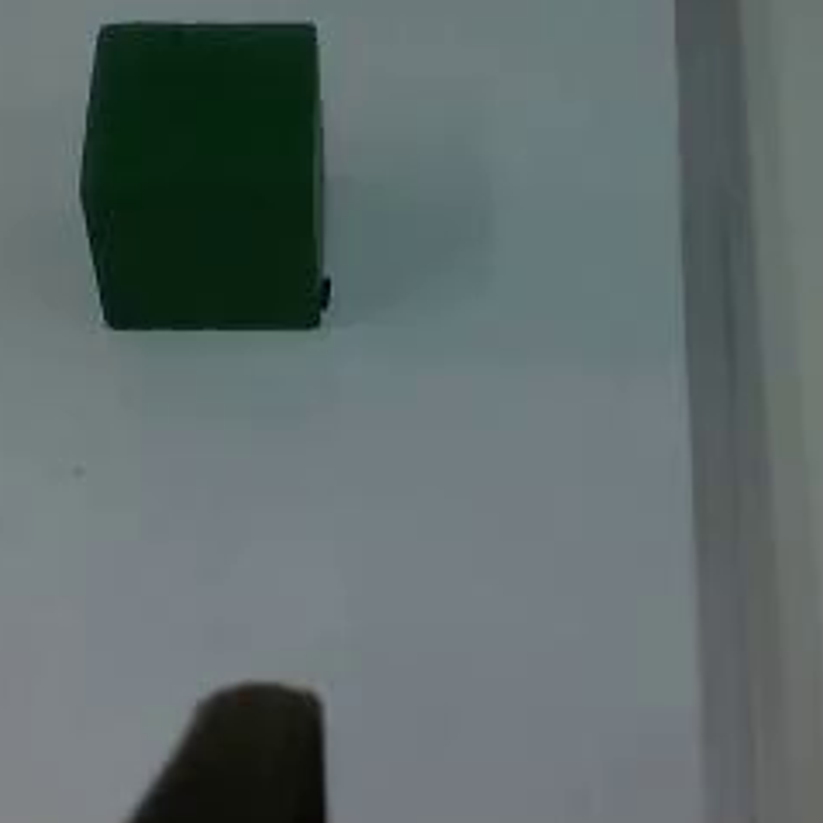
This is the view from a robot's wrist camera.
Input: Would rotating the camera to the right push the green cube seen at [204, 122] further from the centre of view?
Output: Yes.
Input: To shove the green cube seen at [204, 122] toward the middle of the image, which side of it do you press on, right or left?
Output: Left.
